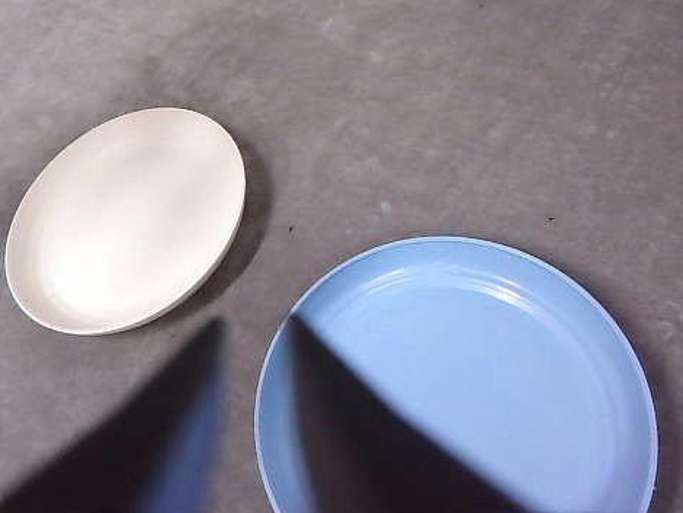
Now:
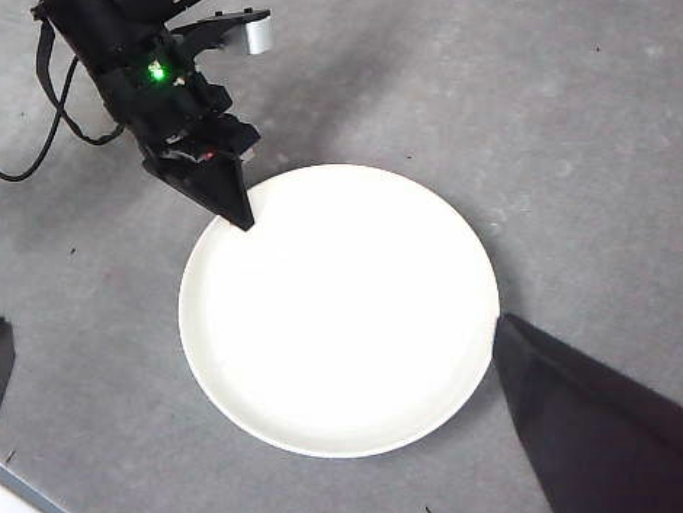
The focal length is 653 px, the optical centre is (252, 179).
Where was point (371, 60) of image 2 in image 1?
[506, 86]
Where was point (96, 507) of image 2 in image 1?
out of view
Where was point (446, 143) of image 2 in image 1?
[604, 202]
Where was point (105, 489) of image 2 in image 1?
out of view
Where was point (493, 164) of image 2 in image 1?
[670, 238]
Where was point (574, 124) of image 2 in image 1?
out of view
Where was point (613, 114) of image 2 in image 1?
out of view
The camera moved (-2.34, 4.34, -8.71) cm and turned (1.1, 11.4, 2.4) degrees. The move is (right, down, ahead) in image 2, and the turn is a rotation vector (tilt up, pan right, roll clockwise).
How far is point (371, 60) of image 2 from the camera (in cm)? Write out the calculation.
Match in image 1: (506, 86)
Lens distortion: small
With the camera's turn undone = (506, 86) rotated by (-1.1, -11.4, -2.4) degrees = (361, 96)
Disparity in y = 96 - 60 = 36 px
Pixels from centre = 96 - 179 = -83 px
Depth = (focal length * move down - pixels from centre * move ahead) / disparity = (653 * 4.34 - (-83) * (-8.71)) / 36 = (2834.02 - 722.93) / 36 = 2111.09 / 36 = 58.6 cm
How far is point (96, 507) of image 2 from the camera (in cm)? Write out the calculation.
Match in image 1: out of view, so can't triangulate
Depth by eye ~ 41.7 cm
